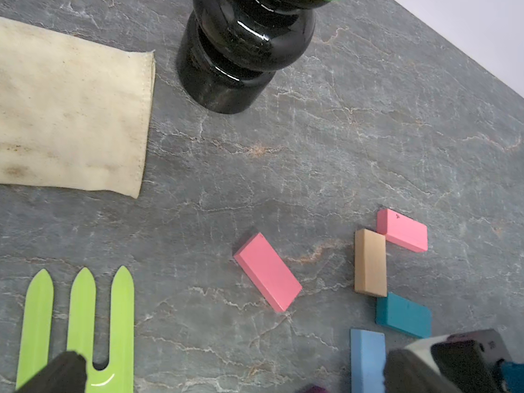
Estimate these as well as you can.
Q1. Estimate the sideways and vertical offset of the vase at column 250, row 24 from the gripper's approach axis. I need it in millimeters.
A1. 17 millimeters right / 85 millimeters up

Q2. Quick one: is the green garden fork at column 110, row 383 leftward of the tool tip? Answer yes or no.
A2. yes

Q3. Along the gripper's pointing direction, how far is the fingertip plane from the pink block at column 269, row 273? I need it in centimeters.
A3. around 14.7 centimeters

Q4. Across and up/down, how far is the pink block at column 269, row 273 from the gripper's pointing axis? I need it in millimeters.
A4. 36 millimeters right / 94 millimeters down

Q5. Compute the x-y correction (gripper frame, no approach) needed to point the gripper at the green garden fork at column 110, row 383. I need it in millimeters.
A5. 78 millimeters left / 117 millimeters down

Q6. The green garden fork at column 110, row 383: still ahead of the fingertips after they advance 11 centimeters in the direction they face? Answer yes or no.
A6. no

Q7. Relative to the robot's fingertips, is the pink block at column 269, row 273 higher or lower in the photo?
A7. higher

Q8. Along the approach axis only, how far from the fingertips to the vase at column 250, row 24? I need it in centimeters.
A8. around 19.3 centimeters

